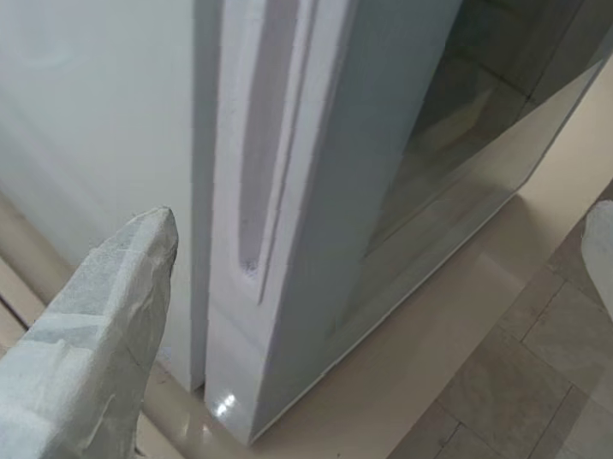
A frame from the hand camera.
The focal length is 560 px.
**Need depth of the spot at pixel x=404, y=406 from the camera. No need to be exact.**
16 in

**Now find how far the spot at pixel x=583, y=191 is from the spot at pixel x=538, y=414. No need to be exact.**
41 in

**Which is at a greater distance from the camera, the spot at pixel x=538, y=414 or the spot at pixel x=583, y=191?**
the spot at pixel x=538, y=414

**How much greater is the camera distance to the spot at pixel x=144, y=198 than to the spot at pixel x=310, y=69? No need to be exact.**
4 in

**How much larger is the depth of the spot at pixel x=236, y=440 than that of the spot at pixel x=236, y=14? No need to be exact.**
8 in

